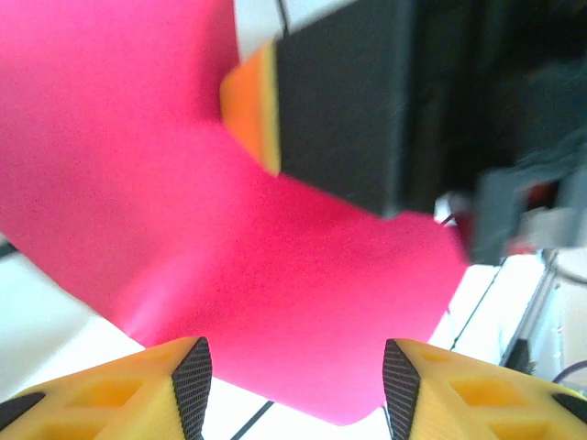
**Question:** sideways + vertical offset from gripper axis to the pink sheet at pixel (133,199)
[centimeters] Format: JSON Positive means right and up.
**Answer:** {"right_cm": -5.0, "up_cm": 2.9}

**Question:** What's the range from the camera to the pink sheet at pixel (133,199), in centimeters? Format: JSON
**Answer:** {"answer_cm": 11.0}

